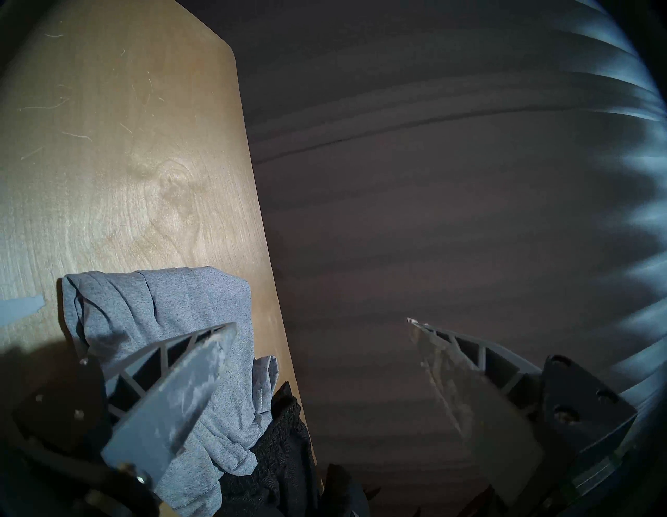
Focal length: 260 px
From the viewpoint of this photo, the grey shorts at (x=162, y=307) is 20.3cm away.
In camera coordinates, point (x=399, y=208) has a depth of 88.2cm.
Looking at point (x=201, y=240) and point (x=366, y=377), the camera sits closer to point (x=201, y=240).
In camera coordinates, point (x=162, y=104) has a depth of 24.8cm.
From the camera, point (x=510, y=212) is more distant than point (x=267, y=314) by 38.6cm.
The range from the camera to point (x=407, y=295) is 92.2cm.
